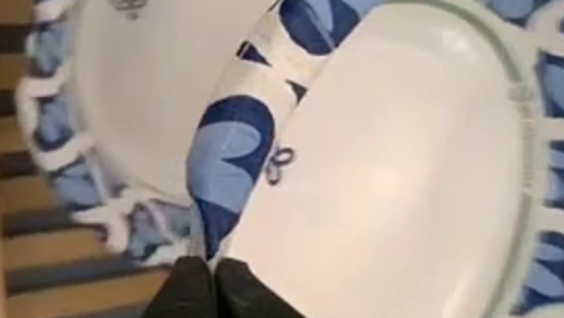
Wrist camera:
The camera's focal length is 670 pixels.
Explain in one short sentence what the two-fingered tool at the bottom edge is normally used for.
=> It is used for grasping and holding objects.
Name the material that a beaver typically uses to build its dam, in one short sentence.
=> A beaver typically builds its dam from branches and mud.
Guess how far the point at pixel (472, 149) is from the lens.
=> 19.6 cm
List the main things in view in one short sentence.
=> There are two white rounded surfaces with blue-and-white patterned edging, a patterned strip, brown slats and two black gripper tips.
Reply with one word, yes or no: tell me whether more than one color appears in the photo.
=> Yes
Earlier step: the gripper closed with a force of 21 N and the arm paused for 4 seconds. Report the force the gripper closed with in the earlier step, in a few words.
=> 21 N
